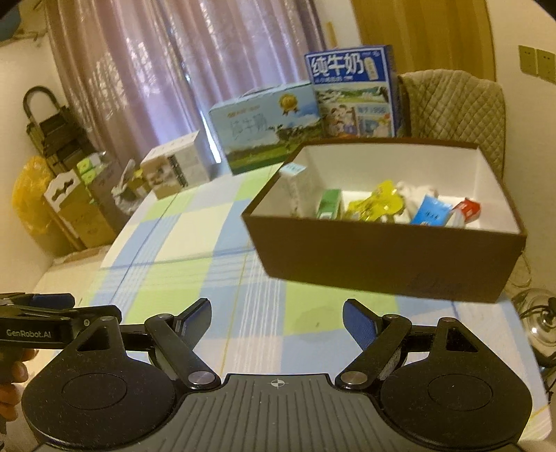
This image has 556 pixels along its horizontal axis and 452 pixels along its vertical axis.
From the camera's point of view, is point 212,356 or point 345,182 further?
point 345,182

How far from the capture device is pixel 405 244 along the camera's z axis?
0.252 meters

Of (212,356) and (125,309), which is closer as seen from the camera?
(212,356)

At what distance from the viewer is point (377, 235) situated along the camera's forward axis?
26.0cm

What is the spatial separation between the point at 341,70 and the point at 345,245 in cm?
51.9

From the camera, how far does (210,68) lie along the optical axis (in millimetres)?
1306

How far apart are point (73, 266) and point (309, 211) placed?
1483 mm

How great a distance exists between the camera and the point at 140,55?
1200 mm

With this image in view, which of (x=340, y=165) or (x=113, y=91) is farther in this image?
(x=113, y=91)

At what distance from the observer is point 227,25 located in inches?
44.40

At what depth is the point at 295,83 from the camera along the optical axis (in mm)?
609

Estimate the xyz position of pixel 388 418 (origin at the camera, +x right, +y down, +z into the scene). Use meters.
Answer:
(0.024, 0.038, 0.042)

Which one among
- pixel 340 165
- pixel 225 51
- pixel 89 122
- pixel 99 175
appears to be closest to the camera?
pixel 340 165

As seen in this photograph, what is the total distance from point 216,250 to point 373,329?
42.6 centimetres

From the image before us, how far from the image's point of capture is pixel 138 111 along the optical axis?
4.795ft

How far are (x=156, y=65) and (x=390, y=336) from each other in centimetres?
184.7

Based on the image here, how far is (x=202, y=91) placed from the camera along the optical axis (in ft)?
4.585

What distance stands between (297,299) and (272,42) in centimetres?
148.8

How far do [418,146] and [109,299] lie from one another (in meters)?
0.671

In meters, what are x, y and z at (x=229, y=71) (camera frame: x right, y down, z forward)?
(-0.293, -1.034, 1.325)

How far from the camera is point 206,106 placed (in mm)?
1461

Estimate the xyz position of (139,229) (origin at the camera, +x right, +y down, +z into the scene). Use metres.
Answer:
(-0.376, -0.032, 0.642)

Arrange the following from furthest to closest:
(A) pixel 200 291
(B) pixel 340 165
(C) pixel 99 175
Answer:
(C) pixel 99 175
(B) pixel 340 165
(A) pixel 200 291
